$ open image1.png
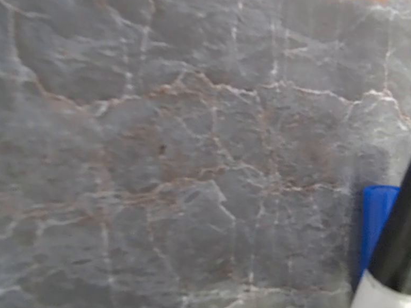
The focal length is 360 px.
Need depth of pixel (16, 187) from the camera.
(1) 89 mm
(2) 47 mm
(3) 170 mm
(1) 89 mm
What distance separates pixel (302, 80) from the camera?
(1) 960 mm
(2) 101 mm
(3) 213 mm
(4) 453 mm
(2) 101 mm
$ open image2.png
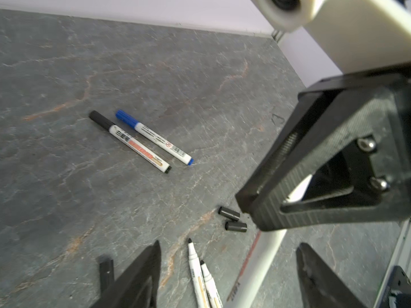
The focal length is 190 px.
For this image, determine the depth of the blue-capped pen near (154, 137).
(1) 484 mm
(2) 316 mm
(2) 316 mm
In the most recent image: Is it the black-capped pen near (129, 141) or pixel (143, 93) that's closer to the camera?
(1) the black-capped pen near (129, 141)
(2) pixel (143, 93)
(1) the black-capped pen near (129, 141)
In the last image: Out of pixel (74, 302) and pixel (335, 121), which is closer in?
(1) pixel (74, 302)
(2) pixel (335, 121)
(2) pixel (335, 121)
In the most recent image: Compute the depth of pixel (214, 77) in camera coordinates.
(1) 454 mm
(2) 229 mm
(1) 454 mm
